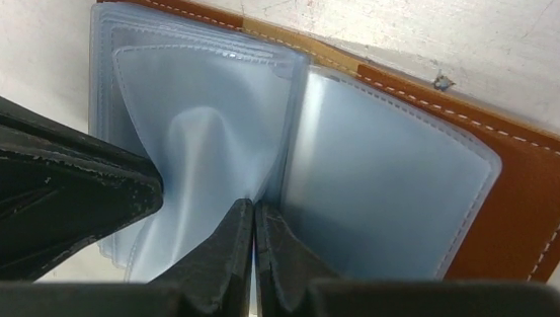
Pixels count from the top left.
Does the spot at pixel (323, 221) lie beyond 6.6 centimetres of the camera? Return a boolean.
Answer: true
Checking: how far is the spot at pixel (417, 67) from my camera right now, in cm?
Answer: 11.7 centimetres
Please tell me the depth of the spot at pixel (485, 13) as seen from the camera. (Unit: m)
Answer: 0.106 metres
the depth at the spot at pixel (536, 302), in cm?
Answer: 3.4 centimetres
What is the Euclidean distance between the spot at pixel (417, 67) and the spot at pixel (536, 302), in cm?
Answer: 9.1 centimetres
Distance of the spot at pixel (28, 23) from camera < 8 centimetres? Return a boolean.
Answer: false
